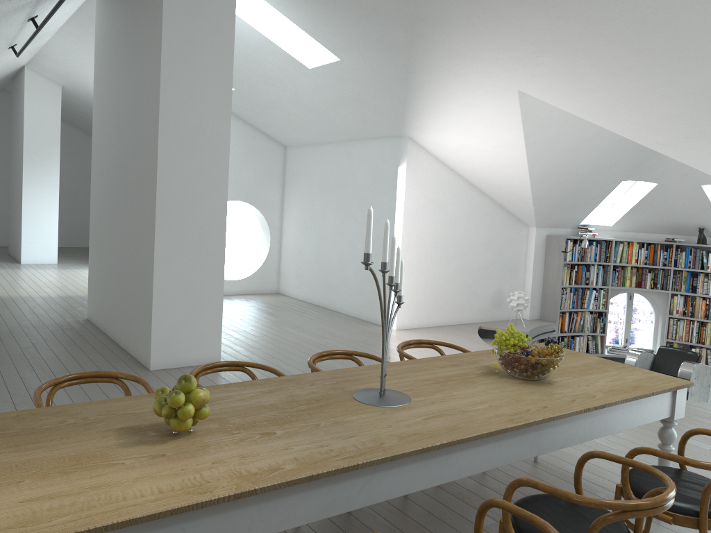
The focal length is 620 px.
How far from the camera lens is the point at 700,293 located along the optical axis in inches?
377

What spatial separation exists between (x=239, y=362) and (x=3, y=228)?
1553 cm

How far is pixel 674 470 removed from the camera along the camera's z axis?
9.66 feet

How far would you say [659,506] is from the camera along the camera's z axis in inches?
83.0

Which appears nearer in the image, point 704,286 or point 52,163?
point 704,286

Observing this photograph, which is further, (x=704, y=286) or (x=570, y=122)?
(x=704, y=286)

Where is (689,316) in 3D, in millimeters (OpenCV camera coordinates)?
(5234, 1066, 9635)

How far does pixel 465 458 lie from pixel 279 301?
7893 millimetres

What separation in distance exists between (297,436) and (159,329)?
3881 mm

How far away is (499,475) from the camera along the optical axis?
3930mm

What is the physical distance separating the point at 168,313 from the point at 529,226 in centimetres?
607

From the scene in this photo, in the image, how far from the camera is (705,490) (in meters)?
2.51

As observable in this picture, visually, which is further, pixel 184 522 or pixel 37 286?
pixel 37 286

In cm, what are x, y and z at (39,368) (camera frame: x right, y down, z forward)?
(-290, 111, 566)

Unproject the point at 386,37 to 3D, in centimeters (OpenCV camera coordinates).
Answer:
(30, -205, 599)

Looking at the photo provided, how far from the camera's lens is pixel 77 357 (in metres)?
6.10

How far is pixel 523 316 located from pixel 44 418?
8480 mm

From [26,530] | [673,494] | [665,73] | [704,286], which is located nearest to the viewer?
[26,530]

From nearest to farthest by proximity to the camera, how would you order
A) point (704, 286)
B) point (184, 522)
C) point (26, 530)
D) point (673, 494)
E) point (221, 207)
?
point (26, 530) < point (184, 522) < point (673, 494) < point (221, 207) < point (704, 286)

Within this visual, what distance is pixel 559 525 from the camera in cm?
235

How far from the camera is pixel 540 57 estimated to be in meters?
5.30

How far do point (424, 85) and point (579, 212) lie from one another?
4194mm

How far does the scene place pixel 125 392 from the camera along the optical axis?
10.4ft
